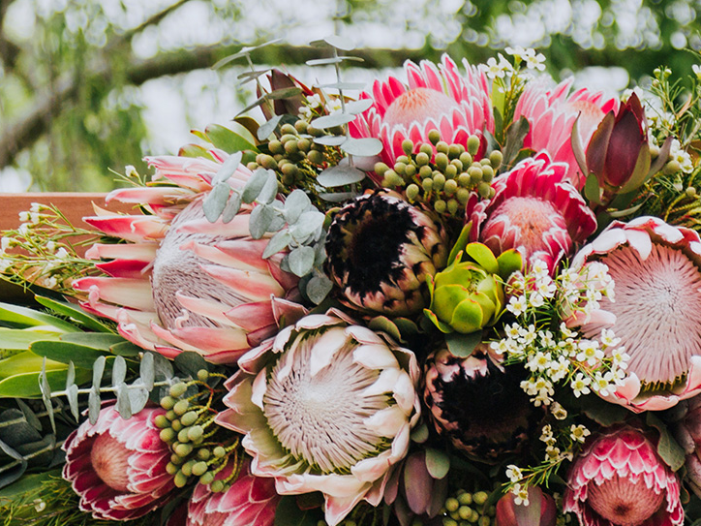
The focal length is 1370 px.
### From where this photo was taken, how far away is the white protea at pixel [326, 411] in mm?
The camera is 795mm from the white protea at pixel [326, 411].

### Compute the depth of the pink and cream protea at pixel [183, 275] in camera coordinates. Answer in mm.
Its depth is about 836mm.

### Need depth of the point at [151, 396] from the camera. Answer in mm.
That's 856mm.

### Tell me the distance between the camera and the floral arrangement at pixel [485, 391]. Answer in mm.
Maybe 810mm.

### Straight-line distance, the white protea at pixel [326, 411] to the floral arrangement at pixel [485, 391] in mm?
The distance is about 94mm.

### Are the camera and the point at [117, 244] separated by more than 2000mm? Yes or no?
no

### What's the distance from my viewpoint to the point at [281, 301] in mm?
Roughly 830mm.

